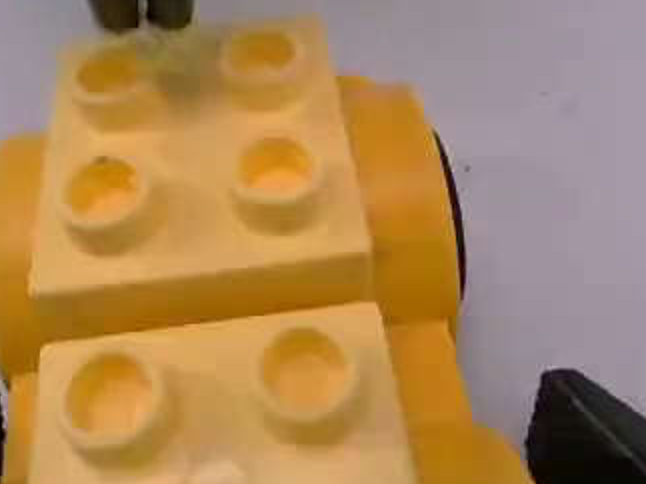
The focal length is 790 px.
Q: Fingertips to the block at column 221, row 463, what's the distance, in centimeters? Answer in JSON.
A: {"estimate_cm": 3.3}
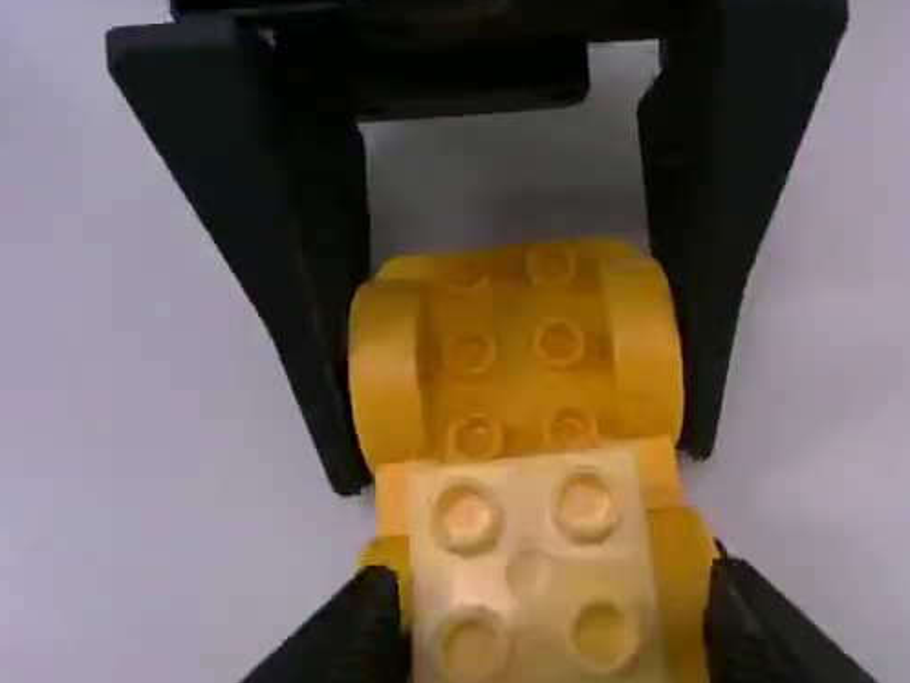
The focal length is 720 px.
Q: Fingertips to the flat-faced yellow plastic block at column 541, row 674, what's the distance, in centimeters? Answer in JSON.
A: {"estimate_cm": 1.0}
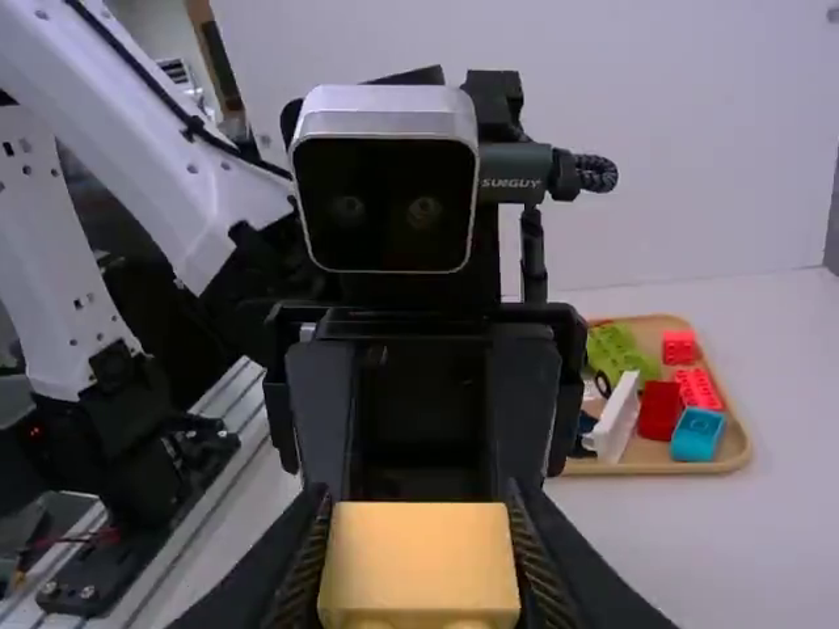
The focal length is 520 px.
Q: Fingertips to the small yellow block at column 409, row 564, what's the distance, in centimeters? Answer in JSON.
A: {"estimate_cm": 1.4}
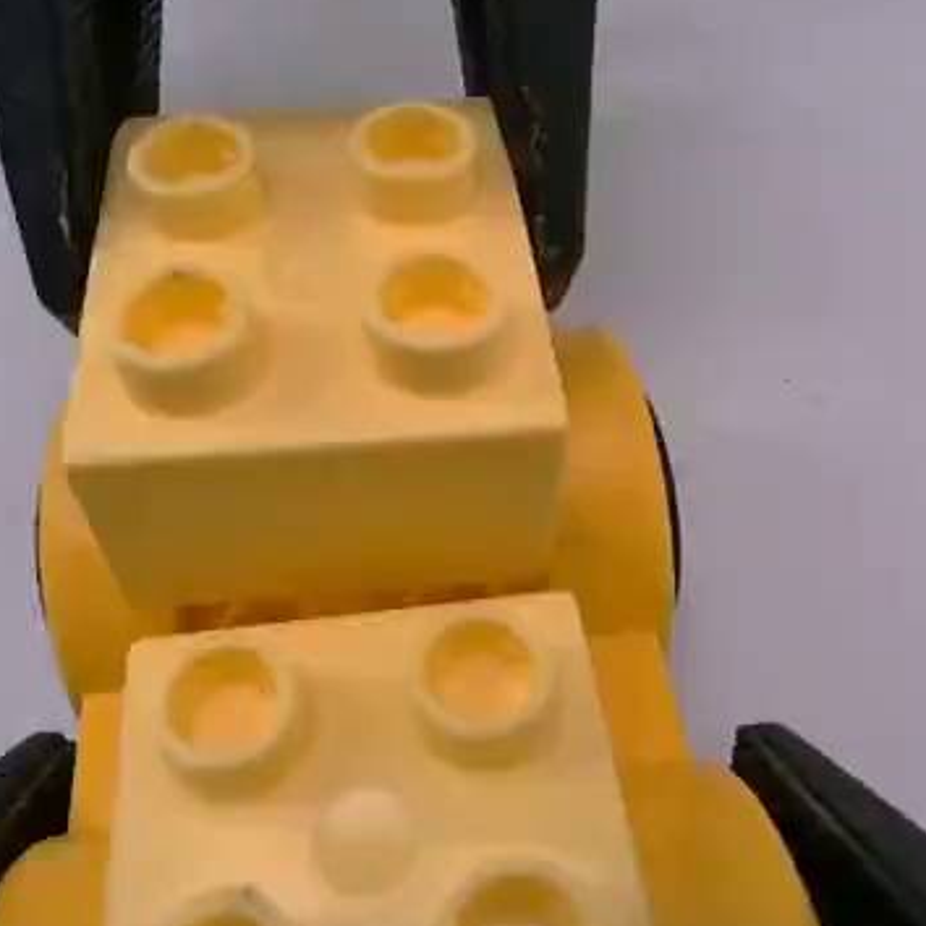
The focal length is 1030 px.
Q: Fingertips to the block at column 370, row 830, what's the distance, in centimeters? Answer in JSON.
A: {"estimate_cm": 3.3}
